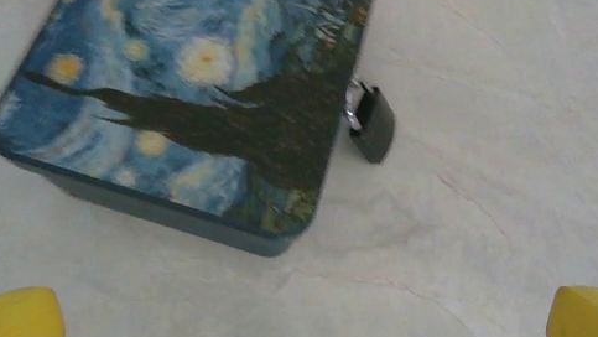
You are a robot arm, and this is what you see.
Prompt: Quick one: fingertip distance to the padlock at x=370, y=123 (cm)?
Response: Looks like 16.1 cm.

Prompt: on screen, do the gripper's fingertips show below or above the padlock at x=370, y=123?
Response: The gripper's fingertips appear below the padlock at x=370, y=123 in the photo.

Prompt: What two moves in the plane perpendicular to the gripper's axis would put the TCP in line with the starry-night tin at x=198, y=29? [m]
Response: Move 0.043 m to the left and 0.021 m up.

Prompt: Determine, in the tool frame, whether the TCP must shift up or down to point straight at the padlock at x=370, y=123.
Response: To aim directly at the padlock at x=370, y=123, the end effector must shift, in its own frame, down.

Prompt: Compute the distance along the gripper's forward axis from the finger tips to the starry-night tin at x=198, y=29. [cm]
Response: 13.3 cm more.

